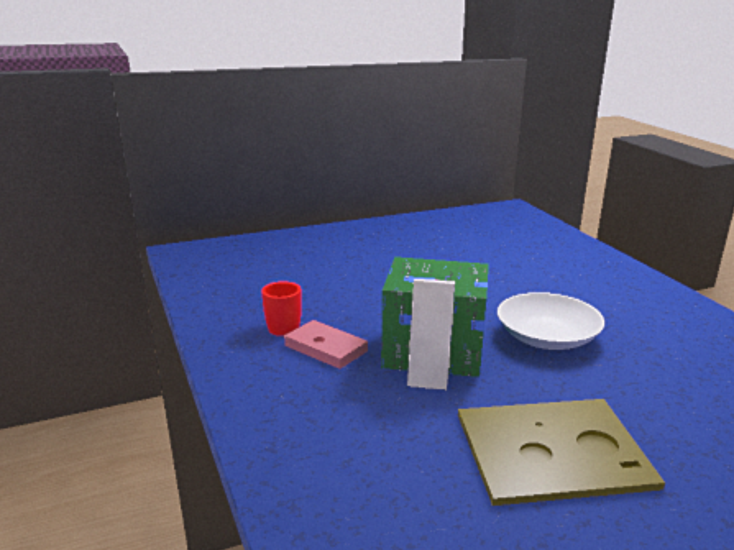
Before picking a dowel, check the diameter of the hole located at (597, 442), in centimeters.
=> approx. 4.5 centimeters
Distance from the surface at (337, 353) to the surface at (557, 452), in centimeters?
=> approx. 30.9 centimeters
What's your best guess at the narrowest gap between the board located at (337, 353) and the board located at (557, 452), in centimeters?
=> approx. 17.4 centimeters
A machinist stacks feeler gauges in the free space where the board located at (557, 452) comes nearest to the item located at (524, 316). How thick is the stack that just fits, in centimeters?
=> approx. 10.1 centimeters
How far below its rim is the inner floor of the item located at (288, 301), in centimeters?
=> approx. 5.8 centimeters
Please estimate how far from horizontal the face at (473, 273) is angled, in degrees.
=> approx. 0°
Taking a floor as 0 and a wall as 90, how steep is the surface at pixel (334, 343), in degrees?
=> approx. 1°
